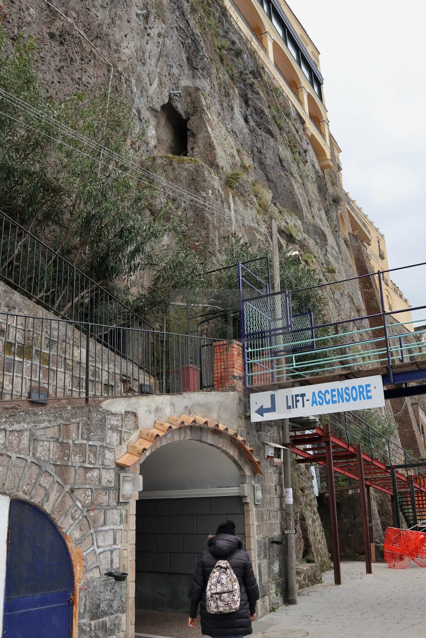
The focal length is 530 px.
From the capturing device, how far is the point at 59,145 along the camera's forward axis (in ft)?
35.5

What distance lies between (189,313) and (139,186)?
4.92 metres

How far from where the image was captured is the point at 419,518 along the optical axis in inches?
781

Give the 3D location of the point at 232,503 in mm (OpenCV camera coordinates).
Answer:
(329, 3088, 8806)

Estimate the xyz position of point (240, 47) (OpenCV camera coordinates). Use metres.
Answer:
(1.37, -13.40, 26.90)

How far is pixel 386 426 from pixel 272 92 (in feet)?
63.5

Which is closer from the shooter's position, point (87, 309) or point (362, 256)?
point (87, 309)

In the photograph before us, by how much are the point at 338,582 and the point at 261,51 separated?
30023 millimetres

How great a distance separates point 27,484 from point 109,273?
679 cm

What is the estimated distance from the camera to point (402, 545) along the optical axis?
14510 mm

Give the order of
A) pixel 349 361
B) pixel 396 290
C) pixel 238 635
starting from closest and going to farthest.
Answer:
pixel 238 635, pixel 349 361, pixel 396 290

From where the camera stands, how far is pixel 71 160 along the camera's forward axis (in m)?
10.9

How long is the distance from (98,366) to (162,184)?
359 inches

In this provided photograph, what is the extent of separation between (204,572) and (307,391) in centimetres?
422

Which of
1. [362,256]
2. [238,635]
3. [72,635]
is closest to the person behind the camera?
[238,635]

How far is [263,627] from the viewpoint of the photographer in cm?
786

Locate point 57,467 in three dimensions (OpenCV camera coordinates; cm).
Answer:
(-162, 155, 556)

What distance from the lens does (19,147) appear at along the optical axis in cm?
1016

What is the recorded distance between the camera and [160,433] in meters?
6.79

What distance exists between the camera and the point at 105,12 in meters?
16.2

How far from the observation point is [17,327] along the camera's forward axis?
26.0 ft

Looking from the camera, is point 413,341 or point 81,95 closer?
point 81,95

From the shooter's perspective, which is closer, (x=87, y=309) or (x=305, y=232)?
(x=87, y=309)
